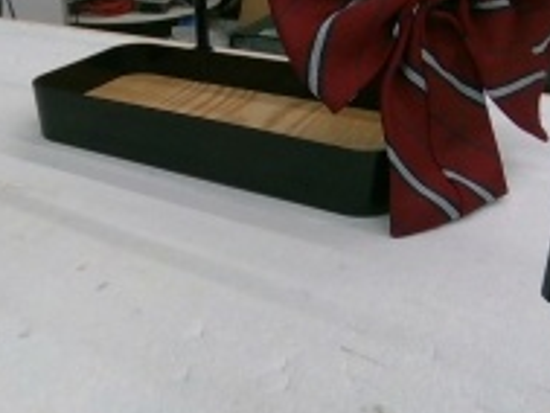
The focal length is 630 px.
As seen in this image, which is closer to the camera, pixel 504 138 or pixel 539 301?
pixel 539 301

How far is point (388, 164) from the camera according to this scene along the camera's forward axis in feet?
0.813

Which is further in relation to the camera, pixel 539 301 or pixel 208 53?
pixel 208 53

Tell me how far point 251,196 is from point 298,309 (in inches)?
3.06

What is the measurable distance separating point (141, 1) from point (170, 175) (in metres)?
2.749

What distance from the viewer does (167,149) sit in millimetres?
292

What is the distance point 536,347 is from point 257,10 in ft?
8.464

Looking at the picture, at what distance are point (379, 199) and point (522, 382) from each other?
9.4 centimetres

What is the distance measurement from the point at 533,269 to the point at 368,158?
69 mm

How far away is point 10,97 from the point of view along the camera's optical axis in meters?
0.385

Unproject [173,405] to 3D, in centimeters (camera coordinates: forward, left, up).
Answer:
(17.4, 2.8, -5.4)

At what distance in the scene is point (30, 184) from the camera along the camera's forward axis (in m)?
0.283

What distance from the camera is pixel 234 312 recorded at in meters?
0.210

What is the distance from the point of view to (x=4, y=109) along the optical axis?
0.367 meters

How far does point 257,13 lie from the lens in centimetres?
263.0

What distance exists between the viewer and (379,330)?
0.207 m

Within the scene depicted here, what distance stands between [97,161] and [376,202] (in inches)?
5.35

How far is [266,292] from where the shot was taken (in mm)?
220

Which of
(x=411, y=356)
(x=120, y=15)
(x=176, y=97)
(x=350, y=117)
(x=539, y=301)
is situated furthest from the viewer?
(x=120, y=15)

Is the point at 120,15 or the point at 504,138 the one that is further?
the point at 120,15

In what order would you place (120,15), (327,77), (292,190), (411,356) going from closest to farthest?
(411,356) → (327,77) → (292,190) → (120,15)

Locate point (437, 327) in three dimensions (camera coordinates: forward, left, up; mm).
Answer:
(209, -49, -37)

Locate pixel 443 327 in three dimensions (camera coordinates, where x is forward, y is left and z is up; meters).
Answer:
(0.209, -0.051, -0.037)
